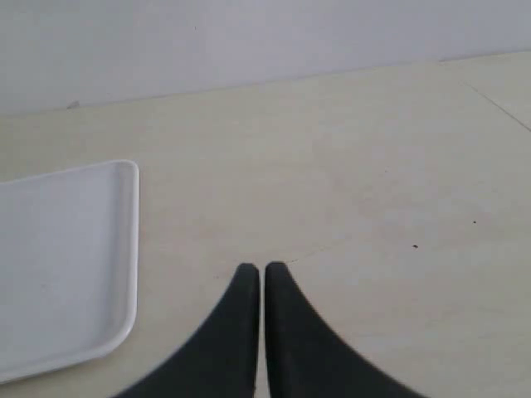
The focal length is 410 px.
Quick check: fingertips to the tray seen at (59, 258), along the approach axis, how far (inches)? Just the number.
8.7
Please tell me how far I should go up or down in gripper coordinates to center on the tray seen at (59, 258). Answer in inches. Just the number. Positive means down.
4.7
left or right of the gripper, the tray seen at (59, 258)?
left
